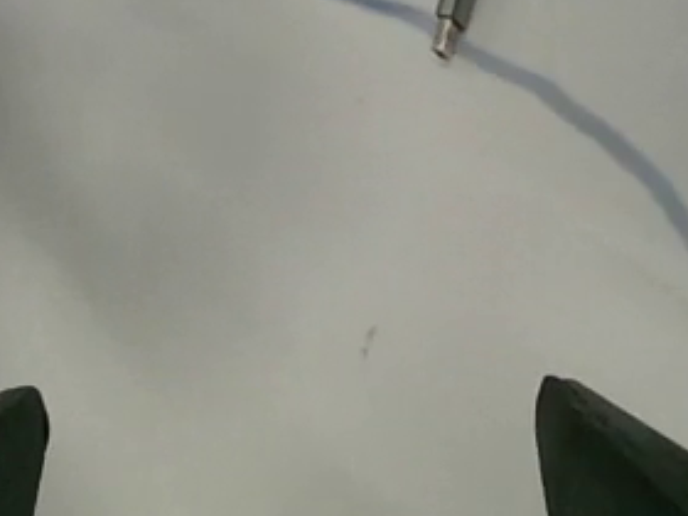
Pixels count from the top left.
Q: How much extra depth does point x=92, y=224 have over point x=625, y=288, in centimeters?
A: 17.4 centimeters
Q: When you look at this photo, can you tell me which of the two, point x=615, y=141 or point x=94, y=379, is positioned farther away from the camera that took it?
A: point x=94, y=379
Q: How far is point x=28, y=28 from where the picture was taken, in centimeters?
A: 54.1 centimeters
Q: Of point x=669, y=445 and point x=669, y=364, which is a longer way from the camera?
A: point x=669, y=364
